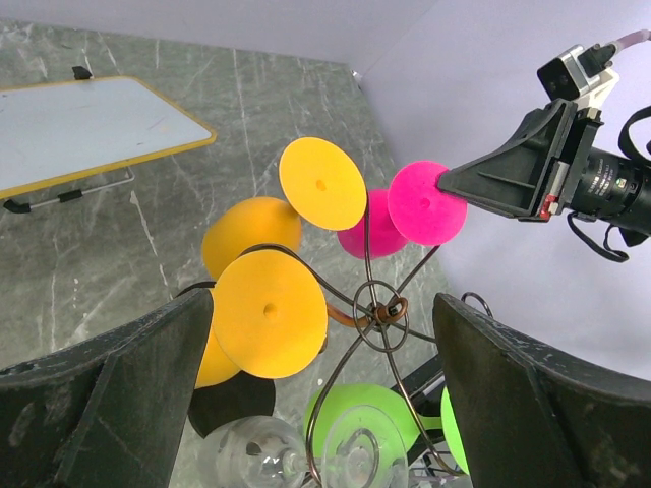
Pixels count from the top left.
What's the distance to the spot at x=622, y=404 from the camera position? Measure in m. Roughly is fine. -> about 0.05 m
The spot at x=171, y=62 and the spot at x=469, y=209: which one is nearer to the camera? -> the spot at x=171, y=62
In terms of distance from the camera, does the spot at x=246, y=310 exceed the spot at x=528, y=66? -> no
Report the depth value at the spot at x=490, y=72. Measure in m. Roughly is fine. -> about 0.79 m
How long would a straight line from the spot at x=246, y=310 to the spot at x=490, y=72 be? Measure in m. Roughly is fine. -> about 0.78 m
